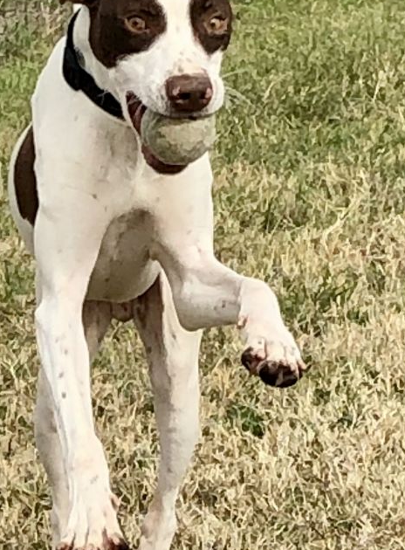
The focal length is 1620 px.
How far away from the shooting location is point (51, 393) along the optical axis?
2.86 meters

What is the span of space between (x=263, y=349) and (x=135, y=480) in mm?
1095

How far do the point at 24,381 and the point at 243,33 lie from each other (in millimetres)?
3964

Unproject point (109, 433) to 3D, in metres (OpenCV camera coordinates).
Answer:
(-0.22, 0.38, 3.86)

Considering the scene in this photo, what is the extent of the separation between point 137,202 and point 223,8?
0.38 metres

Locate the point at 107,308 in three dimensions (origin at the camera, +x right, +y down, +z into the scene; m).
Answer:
(-0.19, 0.07, 3.28)

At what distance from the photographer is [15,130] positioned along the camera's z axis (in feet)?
21.7

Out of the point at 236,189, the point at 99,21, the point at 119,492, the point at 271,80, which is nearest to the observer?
the point at 99,21

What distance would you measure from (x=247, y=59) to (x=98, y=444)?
4.64 meters

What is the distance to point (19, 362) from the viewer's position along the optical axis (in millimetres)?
4256

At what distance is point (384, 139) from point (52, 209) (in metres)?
3.42

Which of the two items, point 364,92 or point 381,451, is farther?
point 364,92

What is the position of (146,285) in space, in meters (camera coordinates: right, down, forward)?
(-0.11, 0.02, 3.12)

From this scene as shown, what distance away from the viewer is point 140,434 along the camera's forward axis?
12.7 feet

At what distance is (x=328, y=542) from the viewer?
128 inches

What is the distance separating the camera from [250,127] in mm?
6394

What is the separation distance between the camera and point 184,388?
3162 millimetres

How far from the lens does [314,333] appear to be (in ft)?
14.6

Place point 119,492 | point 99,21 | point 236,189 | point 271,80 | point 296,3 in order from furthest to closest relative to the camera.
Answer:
1. point 296,3
2. point 271,80
3. point 236,189
4. point 119,492
5. point 99,21

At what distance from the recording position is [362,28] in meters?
7.48

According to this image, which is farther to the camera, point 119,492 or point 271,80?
point 271,80

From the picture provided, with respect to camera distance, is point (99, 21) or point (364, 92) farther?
point (364, 92)

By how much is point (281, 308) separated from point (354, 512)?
1.32 m
